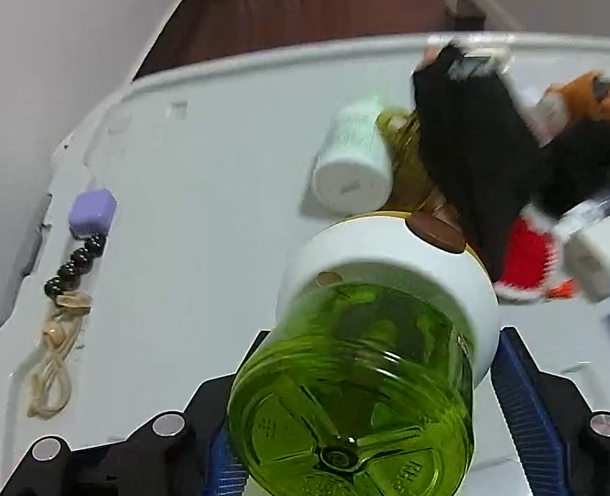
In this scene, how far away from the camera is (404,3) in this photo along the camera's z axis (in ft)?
4.628

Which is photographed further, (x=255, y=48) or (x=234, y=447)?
(x=255, y=48)

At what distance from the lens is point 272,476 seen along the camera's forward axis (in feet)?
0.267

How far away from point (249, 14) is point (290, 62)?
1.293m

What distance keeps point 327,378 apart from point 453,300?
37 millimetres

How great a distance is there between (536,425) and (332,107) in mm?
305

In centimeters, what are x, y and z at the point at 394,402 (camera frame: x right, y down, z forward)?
(1.4, 2.5, 6.9)

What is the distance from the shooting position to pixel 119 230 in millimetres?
279

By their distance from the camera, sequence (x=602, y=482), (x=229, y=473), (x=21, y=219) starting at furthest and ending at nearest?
(x=21, y=219) → (x=229, y=473) → (x=602, y=482)

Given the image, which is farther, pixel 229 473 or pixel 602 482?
pixel 229 473

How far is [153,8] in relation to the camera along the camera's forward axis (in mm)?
1153

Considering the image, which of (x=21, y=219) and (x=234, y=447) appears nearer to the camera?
(x=234, y=447)

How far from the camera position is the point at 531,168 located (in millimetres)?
205

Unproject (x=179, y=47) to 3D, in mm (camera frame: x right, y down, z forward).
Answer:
(-440, -649, 1325)

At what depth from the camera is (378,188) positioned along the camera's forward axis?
0.812 feet

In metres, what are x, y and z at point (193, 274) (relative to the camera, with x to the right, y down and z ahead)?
(-0.064, 0.015, 0.249)

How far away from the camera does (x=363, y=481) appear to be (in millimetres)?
75

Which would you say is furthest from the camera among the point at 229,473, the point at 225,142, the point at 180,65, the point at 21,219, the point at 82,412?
the point at 180,65

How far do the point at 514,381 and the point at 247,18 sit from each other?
163.5 centimetres

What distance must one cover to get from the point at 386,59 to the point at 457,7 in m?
1.114

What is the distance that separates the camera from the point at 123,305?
24.1cm

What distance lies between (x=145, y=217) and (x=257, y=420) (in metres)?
0.235

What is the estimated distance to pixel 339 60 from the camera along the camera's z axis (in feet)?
1.278
